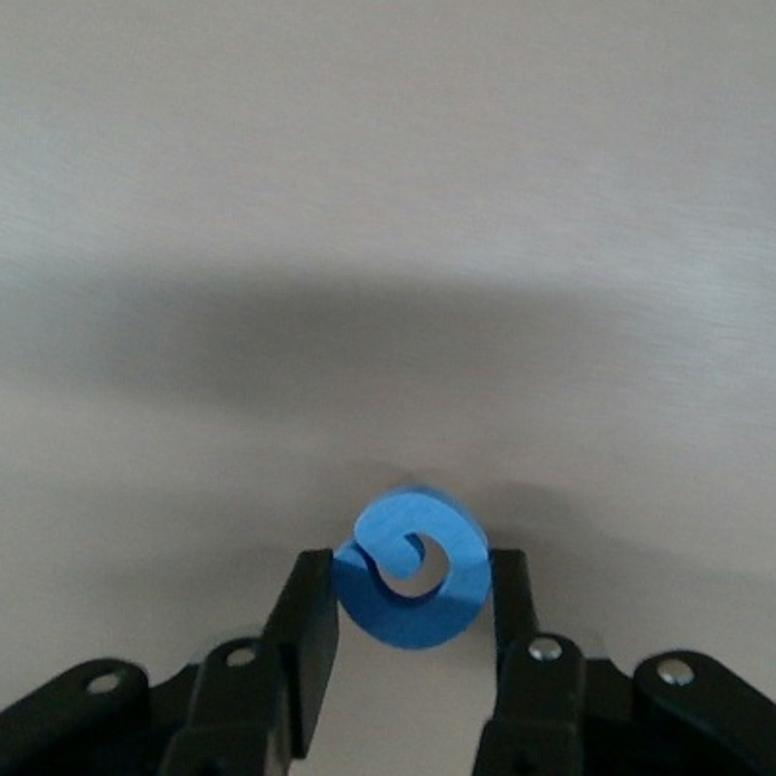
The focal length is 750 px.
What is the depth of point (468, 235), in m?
0.180
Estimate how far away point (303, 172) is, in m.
0.183
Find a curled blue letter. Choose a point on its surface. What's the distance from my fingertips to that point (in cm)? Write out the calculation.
Where the fingertips would meet: at (411, 588), depth: about 16.4 cm
Curled blue letter: at (411, 569), depth: about 15.2 cm
Ahead = object depth - fingertip depth = 15.2 - 16.4 = -1.2 cm
Right of the fingertips: about 0.1 cm
Down from the fingertips: about -0.8 cm
Distance = sqrt(ahead^2 + right^2 + down^2) = sqrt((-1.2)^2 + 0.1^2 + (-0.8)^2) = 1.4 cm
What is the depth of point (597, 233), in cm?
17.8
